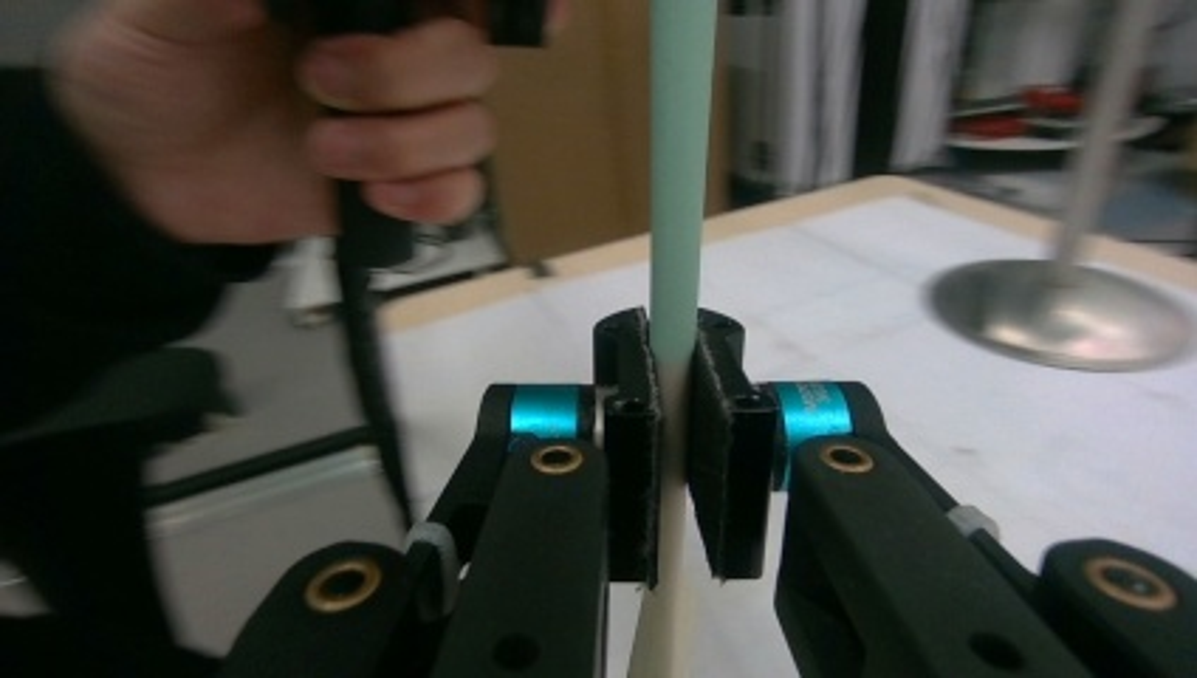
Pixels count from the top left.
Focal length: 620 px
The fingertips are 15.7 cm off the work surface.
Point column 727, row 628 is 0.0 cm above the work surface.
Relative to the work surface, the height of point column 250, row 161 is 18.5 cm.
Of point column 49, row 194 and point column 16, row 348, point column 16, row 348 is lower.
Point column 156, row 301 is 14.2 cm above the work surface.
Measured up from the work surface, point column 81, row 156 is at 19.3 cm.
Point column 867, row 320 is 0.0 cm above the work surface.
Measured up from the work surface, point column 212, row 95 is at 20.5 cm.
